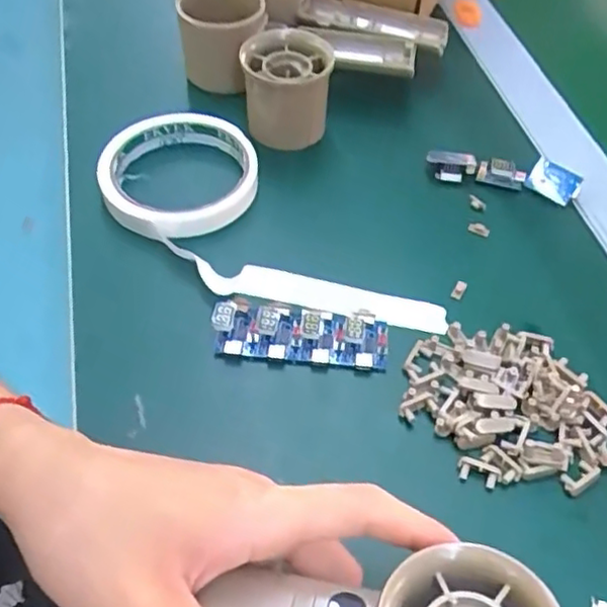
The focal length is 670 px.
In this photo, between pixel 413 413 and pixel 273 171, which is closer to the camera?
pixel 413 413

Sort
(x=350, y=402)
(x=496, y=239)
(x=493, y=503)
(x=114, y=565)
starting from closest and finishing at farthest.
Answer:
(x=114, y=565) → (x=493, y=503) → (x=350, y=402) → (x=496, y=239)

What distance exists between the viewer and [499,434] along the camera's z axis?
0.30m

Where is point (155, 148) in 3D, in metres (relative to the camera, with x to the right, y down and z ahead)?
(-0.092, -0.096, 0.416)

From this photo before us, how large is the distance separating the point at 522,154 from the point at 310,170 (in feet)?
0.46

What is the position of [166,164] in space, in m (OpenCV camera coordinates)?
(-0.085, -0.086, 0.414)

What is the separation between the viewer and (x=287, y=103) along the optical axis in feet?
1.29

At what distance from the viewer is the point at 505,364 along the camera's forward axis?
323 mm

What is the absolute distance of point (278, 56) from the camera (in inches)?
15.92

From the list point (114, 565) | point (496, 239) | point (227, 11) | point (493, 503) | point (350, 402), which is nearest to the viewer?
point (114, 565)

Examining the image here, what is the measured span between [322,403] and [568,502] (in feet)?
0.39

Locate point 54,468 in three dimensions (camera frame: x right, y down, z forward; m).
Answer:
(-0.087, 0.058, 0.236)

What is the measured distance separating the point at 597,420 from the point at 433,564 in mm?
132

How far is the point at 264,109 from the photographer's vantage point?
405 mm

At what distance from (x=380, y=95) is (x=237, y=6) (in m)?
0.11

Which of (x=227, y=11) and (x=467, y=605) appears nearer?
(x=467, y=605)

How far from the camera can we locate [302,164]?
16.51 inches

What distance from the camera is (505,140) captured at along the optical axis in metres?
0.44

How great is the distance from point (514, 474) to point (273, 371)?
121 mm

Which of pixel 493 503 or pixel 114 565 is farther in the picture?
pixel 493 503

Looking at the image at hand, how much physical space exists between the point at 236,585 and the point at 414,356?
14.5cm

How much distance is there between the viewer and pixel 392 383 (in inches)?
12.83

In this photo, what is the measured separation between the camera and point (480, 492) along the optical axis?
0.30 meters
